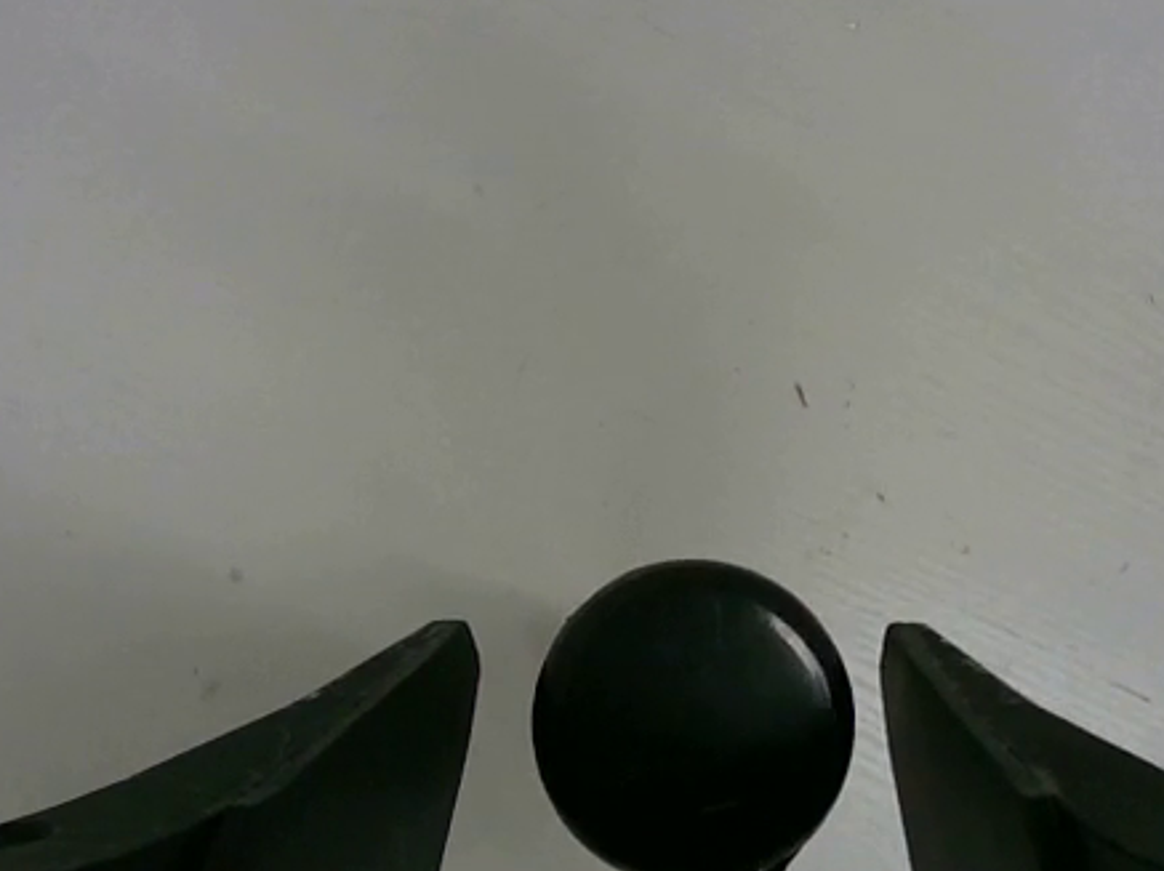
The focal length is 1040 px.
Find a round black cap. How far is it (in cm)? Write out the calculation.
Location: (693, 725)
Edge pixels: (544, 660), (840, 787)
Span in pixels = √((840 − 544)² + (787 − 660)²) = 322 px
Actual span ≈ 4.0 cm
Depth = focal length × actual span ÷ span in pixels = 1040 × 4.0 ÷ 322 = 12.9 cm
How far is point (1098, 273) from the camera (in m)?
0.262
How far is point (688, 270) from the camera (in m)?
0.249
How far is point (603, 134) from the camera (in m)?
0.252
